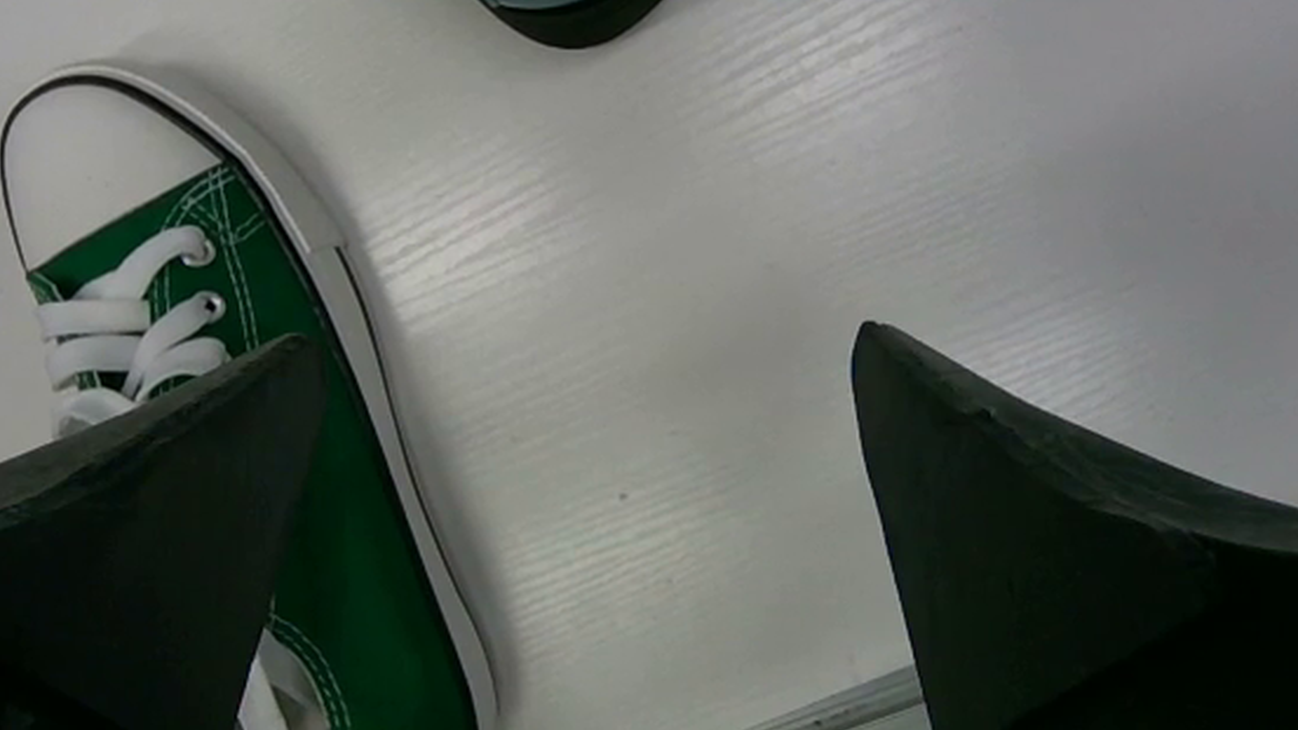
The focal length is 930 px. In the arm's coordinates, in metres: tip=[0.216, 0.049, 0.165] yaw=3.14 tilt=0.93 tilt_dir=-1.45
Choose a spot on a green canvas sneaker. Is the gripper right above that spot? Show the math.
Green canvas sneaker: pixel (177, 245)
Spot straight below the gripper: (679, 314)
Offset right in the image ≈ -0.140 m
Offset up in the image ≈ 0.023 m
Image right, in the arm's axes = (cos(yaw), sin(yaw)) = (cos(3.14), sin(3.14)) = (-1.000, 0.002)
Image up, in the arm's axes = (-sin(yaw), cos(yaw)) = (-0.002, -1.000)
Move = offset right × image right + offset up × image up = -0.140 × (-1.000, 0.002) + 0.023 × (-0.002, -1.000) = (0.140, -0.023) m
Target = tip + move = (0.216, 0.049) + (0.140, -0.023) = (0.356, 0.026) m
Length of the move = √(0.140² + (-0.023)²) = 0.142 m
Lined up (within 0.02 m)? 0.142 ≥ 0.02, so no
